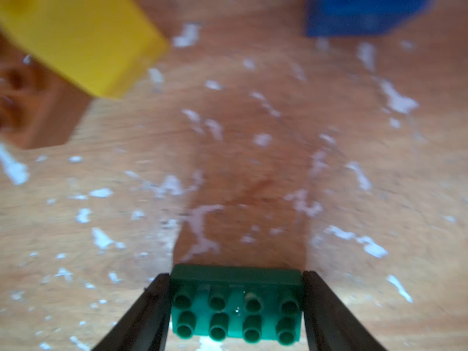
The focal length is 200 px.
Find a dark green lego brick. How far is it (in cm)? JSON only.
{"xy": [236, 303], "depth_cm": 9.3}
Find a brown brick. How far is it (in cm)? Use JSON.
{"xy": [23, 100], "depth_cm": 6.9}
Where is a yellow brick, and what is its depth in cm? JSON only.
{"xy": [84, 45], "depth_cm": 6.3}
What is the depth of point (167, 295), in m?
0.09
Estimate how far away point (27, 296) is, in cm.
11.3
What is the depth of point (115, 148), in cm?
9.1
